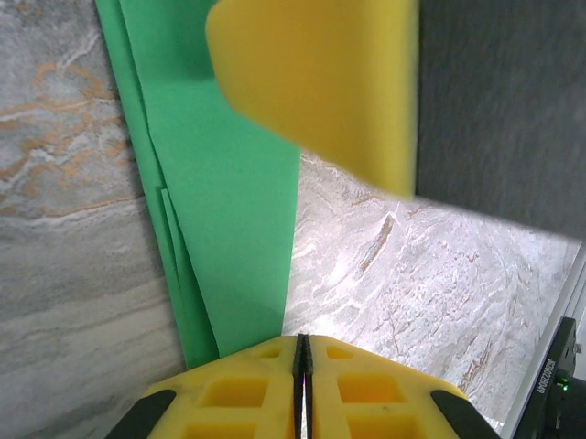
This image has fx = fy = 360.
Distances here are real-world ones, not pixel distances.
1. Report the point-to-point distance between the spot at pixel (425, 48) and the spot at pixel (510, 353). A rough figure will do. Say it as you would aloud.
twenty-eight centimetres
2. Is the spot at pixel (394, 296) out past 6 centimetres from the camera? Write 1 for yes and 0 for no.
1
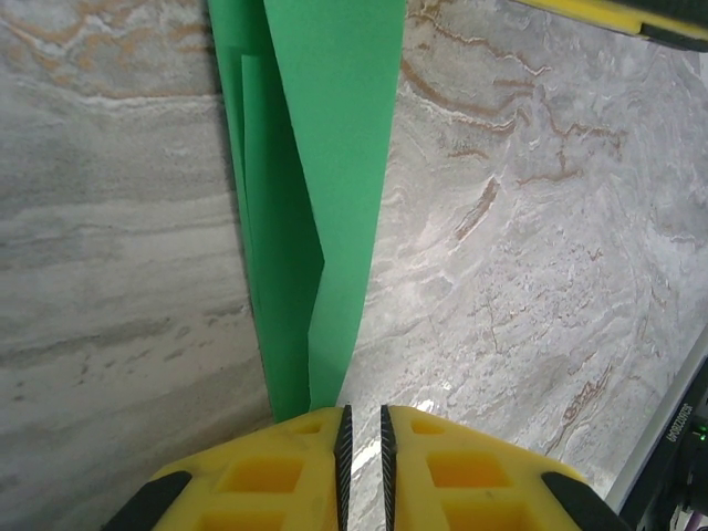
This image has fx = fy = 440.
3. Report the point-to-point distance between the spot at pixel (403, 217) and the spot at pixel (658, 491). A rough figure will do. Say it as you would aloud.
thirty centimetres
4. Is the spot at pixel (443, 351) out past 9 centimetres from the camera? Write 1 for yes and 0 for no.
1
